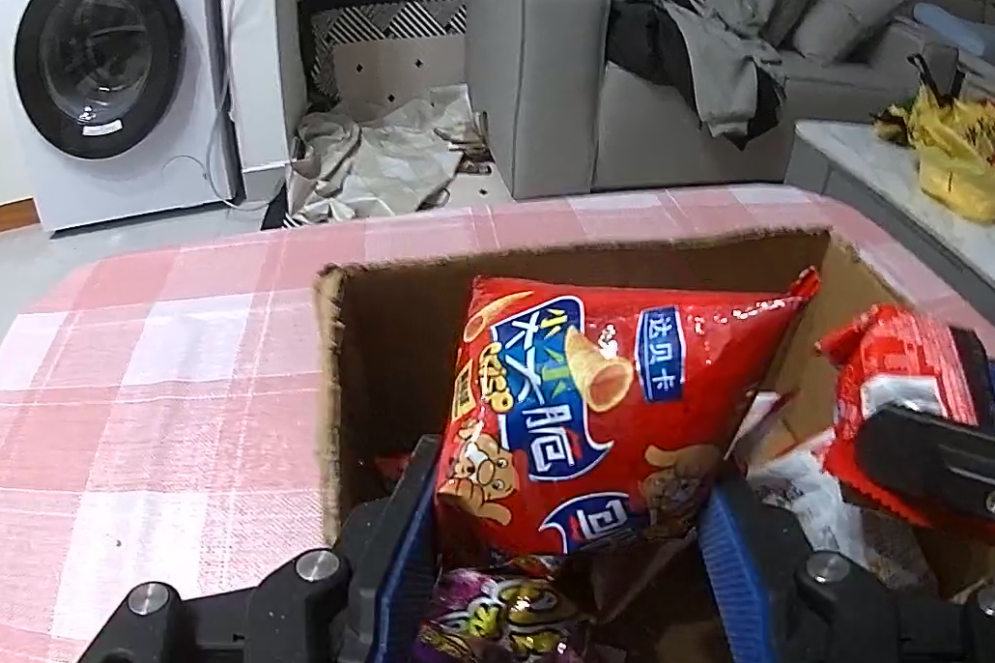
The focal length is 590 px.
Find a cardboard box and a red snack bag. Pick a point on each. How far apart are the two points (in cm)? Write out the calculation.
Cardboard box: at (388, 322), depth ≈ 26.2 cm
Red snack bag: at (598, 409), depth ≈ 9.6 cm
Offset across the image ≈ 9.0 cm
Depth offset = 26.2 - 9.6 = 16.6 cm
Straight-line distance = √(offset across the image² + depth offset²) = √(9.0² + 16.6²) = 18.9 cm
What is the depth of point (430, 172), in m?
2.38
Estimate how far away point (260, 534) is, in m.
0.29
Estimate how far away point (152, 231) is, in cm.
195.2
